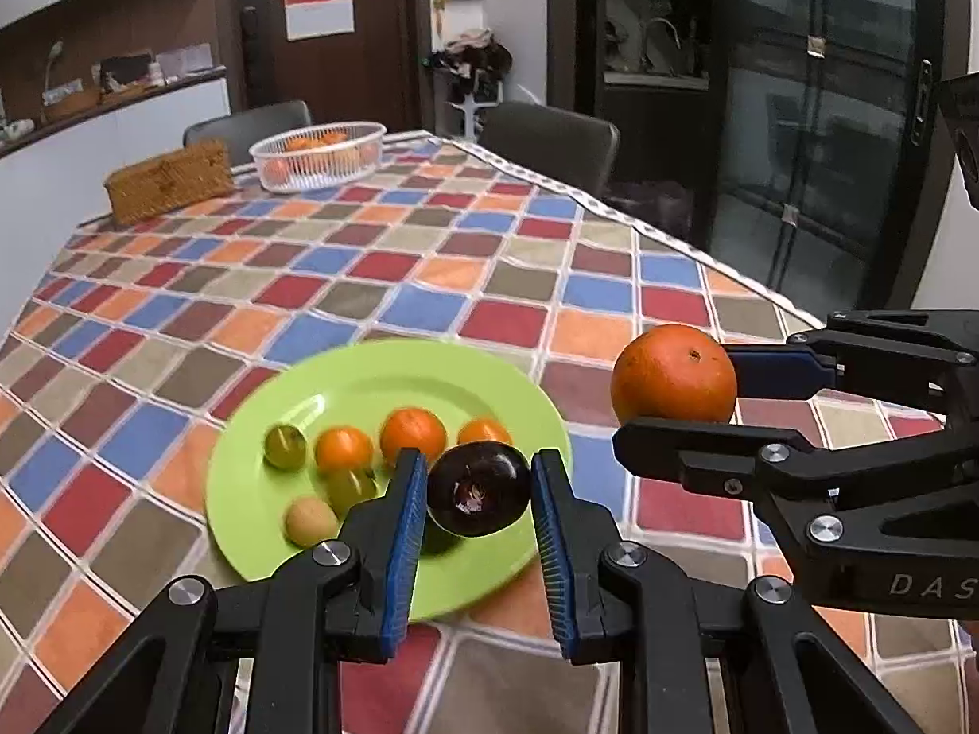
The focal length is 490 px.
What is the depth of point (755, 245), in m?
1.313
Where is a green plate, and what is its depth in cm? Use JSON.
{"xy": [356, 378], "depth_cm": 33.9}
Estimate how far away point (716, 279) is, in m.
0.482
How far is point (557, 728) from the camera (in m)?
0.159
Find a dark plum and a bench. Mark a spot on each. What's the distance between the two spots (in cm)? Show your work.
Dark plum: pixel (479, 488), depth ≈ 11.7 cm
Bench: pixel (403, 274), depth ≈ 49.9 cm
Gap in the image plane ≈ 12.9 cm
Depth gap = 49.9 − 11.7 = 38.2 cm
Straight-line distance = √(gap in the image plane² + depth gap²) = √(12.9² + 38.2²) = 40.3 cm
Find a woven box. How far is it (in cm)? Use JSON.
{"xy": [168, 188], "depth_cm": 74.1}
